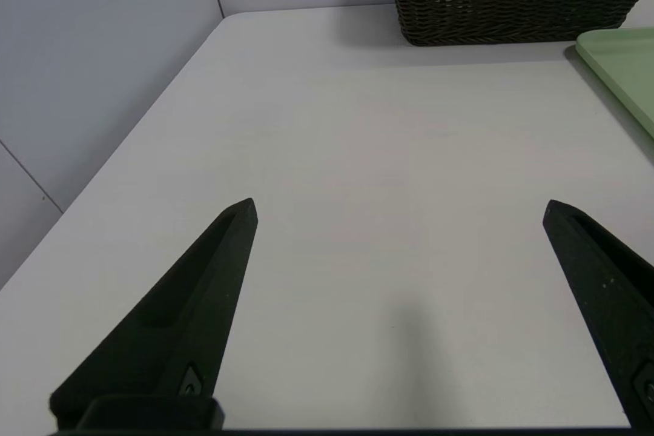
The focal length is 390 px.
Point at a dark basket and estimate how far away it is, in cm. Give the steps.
Position in the image: (438, 22)
Edge pixels: (399, 22), (622, 22)
Size in pixels = 622 - 399 = 223 px
Physical size: about 23.5 cm
Distance from the camera = focal length * physical size / size in pixels = 390 * 23.5 / 223 = 41.1 cm
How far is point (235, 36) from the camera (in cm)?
50.1
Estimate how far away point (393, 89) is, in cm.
37.2
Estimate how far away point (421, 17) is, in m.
0.409
